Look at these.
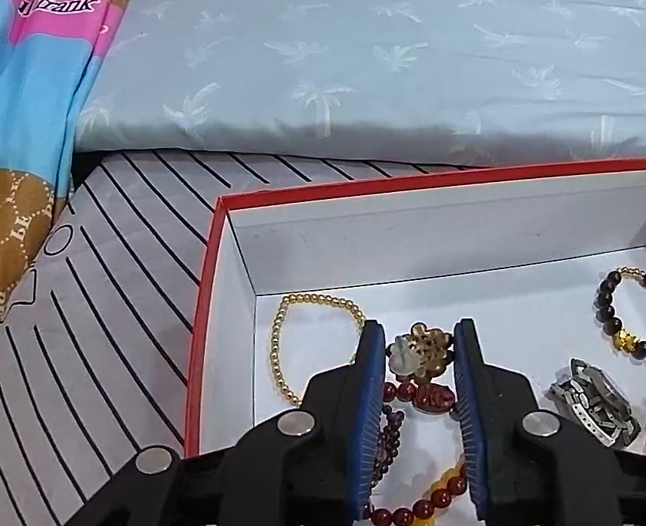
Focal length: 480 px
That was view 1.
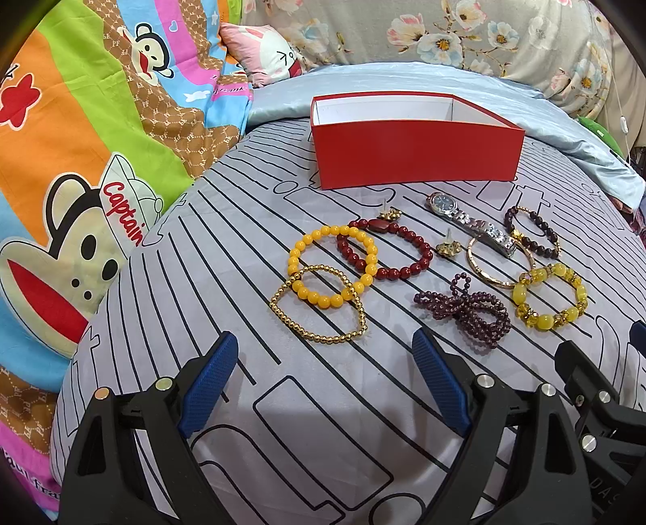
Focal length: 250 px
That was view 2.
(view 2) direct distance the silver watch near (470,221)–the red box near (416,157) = 7.8 cm
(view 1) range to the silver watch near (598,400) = 16.4 cm
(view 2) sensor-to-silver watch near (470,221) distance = 17.7 cm
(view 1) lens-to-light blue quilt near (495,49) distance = 32.3 cm
